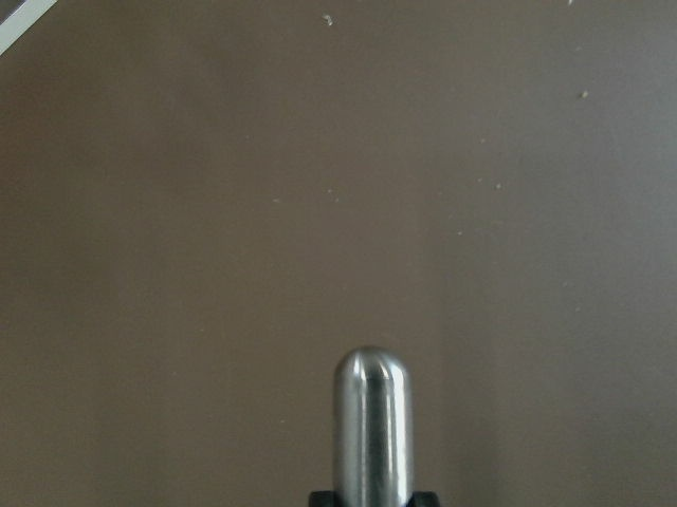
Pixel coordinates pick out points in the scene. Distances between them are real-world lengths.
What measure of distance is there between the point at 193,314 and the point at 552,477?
0.227 m

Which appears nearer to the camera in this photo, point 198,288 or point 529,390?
point 198,288

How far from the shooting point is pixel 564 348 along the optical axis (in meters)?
0.300

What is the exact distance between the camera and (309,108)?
0.972 feet

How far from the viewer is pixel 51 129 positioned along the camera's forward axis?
0.884ft

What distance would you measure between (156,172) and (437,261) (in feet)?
0.558

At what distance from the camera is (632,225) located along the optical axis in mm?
321

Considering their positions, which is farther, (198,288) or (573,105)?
(573,105)

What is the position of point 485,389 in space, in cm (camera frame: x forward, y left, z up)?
(28.8, -8.6, -7.8)

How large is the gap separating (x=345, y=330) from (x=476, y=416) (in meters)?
0.092

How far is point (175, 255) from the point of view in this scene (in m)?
0.271

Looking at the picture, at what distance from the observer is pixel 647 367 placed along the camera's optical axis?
30.8 cm

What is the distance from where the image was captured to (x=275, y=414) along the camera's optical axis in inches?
10.49

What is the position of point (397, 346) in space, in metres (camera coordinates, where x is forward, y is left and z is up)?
(0.283, -0.033, -0.052)

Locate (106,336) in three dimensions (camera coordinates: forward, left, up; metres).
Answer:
(0.259, 0.122, -0.042)

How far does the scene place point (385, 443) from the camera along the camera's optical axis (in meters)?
0.158

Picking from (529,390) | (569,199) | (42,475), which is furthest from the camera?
(569,199)

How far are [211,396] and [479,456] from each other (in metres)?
0.155

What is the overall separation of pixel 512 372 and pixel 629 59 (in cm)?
23.4

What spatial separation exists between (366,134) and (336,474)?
0.693 ft

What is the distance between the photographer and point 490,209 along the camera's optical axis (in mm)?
306

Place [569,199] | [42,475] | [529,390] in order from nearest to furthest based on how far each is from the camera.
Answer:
[42,475], [529,390], [569,199]

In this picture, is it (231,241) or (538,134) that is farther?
(538,134)
